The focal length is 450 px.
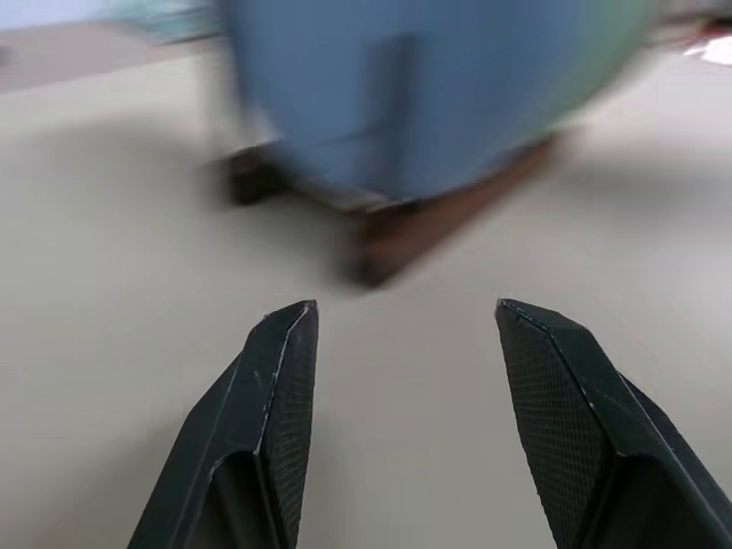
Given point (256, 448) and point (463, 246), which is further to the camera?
point (463, 246)

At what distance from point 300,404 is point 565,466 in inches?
1.74

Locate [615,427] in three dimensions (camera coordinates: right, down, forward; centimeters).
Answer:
(3.4, 2.1, 6.1)

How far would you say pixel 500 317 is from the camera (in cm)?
10.2

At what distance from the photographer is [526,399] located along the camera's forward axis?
0.287ft

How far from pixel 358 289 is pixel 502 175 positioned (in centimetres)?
13.4

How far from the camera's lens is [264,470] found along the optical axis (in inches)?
2.38

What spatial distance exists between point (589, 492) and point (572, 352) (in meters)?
0.021

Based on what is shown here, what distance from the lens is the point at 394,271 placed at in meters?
0.210

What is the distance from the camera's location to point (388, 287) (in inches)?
8.03

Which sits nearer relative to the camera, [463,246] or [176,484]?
[176,484]

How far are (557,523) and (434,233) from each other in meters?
0.165

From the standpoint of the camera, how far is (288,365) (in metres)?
0.074

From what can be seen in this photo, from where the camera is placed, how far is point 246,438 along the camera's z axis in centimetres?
6.0

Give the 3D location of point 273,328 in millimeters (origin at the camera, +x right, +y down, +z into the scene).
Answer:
(-17, 9, 80)

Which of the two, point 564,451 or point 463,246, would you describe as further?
point 463,246

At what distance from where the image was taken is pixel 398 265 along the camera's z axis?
208 mm

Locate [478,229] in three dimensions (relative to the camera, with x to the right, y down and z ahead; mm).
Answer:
(62, -26, 252)

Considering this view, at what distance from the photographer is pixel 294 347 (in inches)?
3.14
